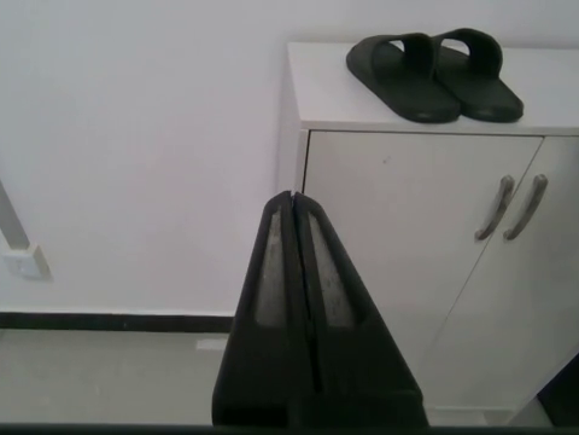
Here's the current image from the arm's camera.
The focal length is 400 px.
**Question:** Is the black slippers near (437,73) or the point at (53,312) the nearer one?
**Answer:** The black slippers near (437,73).

**Question:** depth from camera for the point at (415,150)
**Answer:** 37.2 centimeters.

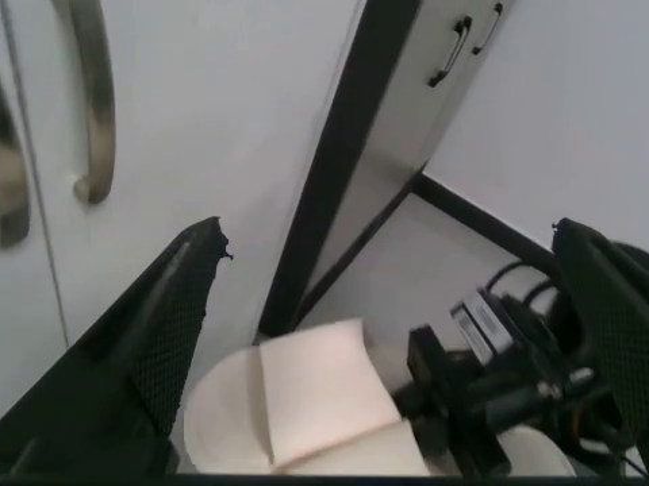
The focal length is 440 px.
**Question:** depth from camera for the point at (619,207)
**Answer:** 102.0 centimeters.

